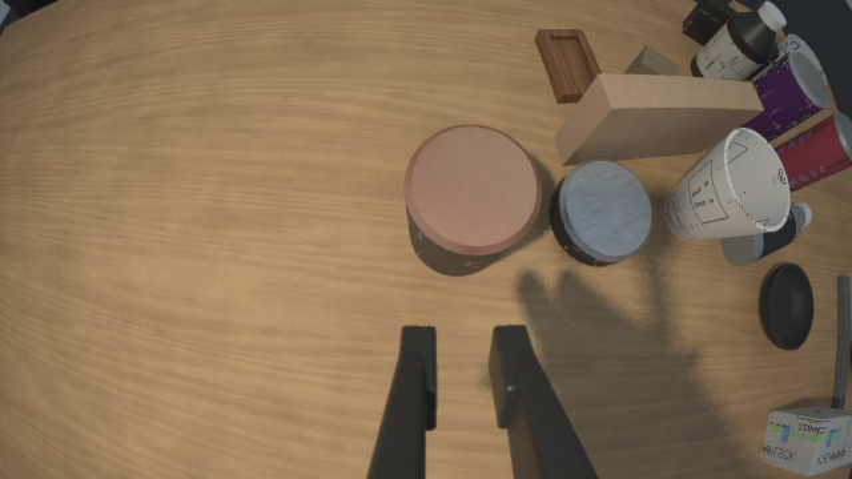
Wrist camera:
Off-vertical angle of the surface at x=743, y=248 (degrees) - 0°
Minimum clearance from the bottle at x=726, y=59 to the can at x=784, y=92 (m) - 0.008 meters
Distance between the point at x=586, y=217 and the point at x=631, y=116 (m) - 0.083 meters
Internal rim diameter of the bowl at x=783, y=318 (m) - 0.084 meters
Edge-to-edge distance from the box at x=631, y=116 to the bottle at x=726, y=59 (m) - 0.070 meters
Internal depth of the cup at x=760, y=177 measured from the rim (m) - 0.100 meters
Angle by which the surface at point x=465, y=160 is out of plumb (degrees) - 90°
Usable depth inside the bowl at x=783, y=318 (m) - 0.024 meters
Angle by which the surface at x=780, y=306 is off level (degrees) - 0°
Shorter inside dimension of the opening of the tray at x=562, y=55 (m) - 0.032 meters
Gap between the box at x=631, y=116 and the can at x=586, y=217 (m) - 0.007 meters
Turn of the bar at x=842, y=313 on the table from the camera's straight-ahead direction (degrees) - 1°
